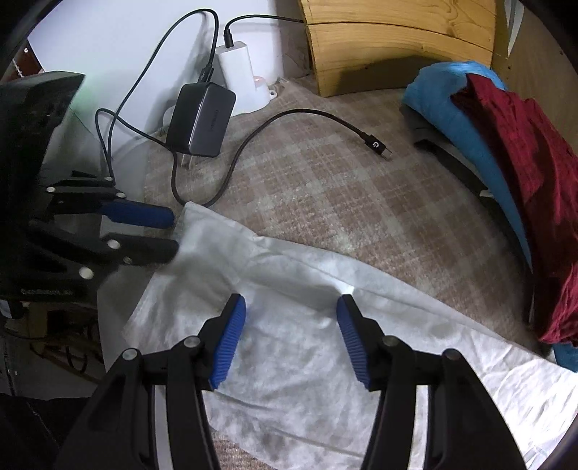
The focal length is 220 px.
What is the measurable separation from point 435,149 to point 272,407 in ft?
0.786

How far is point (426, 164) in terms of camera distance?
158mm

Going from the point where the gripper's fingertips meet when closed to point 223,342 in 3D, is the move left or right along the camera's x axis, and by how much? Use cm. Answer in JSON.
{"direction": "left", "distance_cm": 2.7}

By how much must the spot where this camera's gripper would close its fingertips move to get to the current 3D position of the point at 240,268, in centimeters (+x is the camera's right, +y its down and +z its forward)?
(-3.1, -2.0, 1.0)

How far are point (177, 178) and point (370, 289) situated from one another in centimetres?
18.9

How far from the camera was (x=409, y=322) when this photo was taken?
112mm

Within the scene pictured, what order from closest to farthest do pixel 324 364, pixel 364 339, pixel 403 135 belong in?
pixel 364 339 < pixel 324 364 < pixel 403 135

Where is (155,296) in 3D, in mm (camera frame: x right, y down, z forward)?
(-97, 39, 139)

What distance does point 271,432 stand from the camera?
0.095 metres

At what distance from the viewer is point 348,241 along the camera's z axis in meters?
0.143

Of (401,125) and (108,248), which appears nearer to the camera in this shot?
(108,248)

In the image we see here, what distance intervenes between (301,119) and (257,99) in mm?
53

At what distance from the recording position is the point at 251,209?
0.535 ft

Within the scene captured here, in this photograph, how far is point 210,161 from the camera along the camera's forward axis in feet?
0.627

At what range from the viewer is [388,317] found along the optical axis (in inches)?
4.56

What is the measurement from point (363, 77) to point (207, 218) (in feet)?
0.744

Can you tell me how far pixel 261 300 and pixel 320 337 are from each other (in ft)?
0.134

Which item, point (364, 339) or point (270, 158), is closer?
point (364, 339)

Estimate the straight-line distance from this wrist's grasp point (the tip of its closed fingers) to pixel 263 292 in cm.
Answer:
1.7

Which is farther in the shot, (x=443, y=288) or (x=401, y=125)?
(x=401, y=125)

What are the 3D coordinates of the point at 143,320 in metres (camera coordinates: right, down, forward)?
(-0.106, 0.058, 0.131)

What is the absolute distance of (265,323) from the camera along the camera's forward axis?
0.124 metres

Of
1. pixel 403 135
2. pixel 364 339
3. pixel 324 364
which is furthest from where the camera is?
pixel 403 135

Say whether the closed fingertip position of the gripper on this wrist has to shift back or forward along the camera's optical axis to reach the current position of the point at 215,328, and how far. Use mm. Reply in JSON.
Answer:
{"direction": "back", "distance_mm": 43}

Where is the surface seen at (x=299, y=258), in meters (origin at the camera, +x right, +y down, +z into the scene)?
(0.007, 0.010, 0.135)

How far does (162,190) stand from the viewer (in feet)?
0.609

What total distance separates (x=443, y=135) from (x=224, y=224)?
196mm
